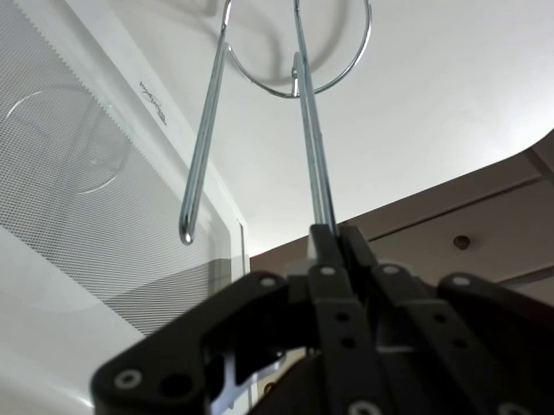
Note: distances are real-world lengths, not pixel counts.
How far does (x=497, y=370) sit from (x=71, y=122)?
0.896 feet

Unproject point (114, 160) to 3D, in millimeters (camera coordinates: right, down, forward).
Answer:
(-120, -35, 306)

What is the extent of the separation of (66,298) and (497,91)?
42.6cm

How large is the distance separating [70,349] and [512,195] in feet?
2.889

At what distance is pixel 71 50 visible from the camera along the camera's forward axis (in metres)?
0.290

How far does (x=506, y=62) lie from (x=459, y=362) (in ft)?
1.340

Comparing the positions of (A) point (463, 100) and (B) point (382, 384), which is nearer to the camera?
(B) point (382, 384)

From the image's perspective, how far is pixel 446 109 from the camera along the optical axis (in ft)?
1.448

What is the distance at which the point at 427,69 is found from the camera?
40.9 centimetres

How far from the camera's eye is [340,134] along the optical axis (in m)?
0.450

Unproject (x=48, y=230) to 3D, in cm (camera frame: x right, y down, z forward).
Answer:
(-11.8, 1.2, 21.2)

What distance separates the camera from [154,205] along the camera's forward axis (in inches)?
13.33

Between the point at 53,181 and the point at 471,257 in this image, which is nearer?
the point at 53,181

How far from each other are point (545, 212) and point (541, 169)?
11.0 centimetres

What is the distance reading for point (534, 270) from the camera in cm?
75.3

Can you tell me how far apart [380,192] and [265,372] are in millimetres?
415

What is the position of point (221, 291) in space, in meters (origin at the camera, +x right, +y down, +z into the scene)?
(-0.015, 0.023, 0.116)

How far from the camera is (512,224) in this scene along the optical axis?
0.821 meters

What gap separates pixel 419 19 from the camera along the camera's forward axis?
1.235 ft

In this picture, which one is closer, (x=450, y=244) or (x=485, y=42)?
(x=485, y=42)

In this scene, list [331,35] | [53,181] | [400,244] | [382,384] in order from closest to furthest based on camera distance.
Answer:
[382,384] < [53,181] < [331,35] < [400,244]

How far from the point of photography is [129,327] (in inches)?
8.54

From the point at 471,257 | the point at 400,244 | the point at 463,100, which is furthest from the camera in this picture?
the point at 400,244
